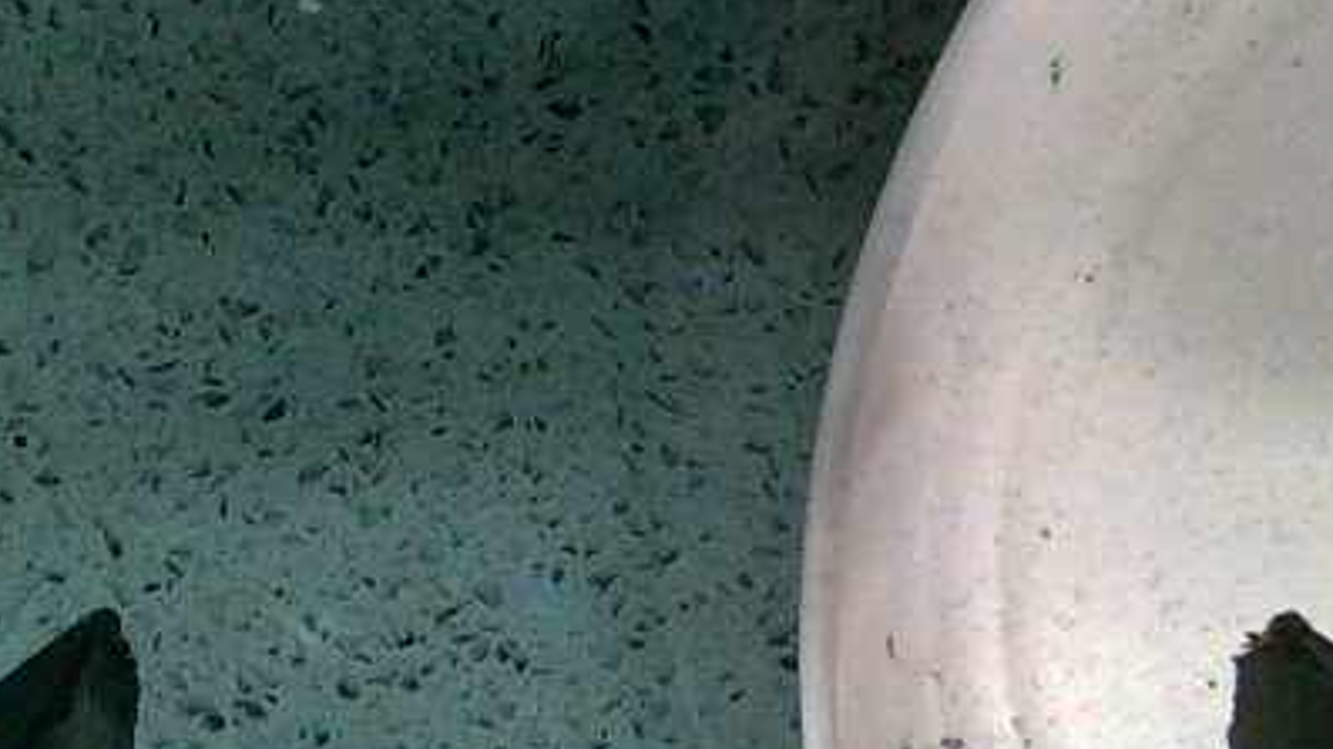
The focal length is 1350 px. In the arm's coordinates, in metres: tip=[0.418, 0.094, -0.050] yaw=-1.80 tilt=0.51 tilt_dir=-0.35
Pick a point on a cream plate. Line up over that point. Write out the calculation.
Cream plate: pixel (1247, 297)
Going straight down, the gripper lands at: (617, 577)
Offset right in the image ≈ 0.066 m
Offset up in the image ≈ 0.032 m
Image right, in the arm's axes = (cos(yaw), sin(yaw)) = (cos(-1.80), sin(-1.80)) = (-0.227, -0.974)
Image up, in the arm's axes = (-sin(yaw), cos(yaw)) = (0.974, -0.227)
Move = offset right × image right + offset up × image up = 0.066 × (-0.227, -0.974) + 0.032 × (0.974, -0.227) = (0.016, -0.072) m
Target = tip + move = (0.418, 0.094) + (0.016, -0.072) = (0.434, 0.022) m
Distance to move = √(0.016² + (-0.072)²) = 0.074 m
Already lined up (within 0.02 m)? 0.074 ≥ 0.02, so no
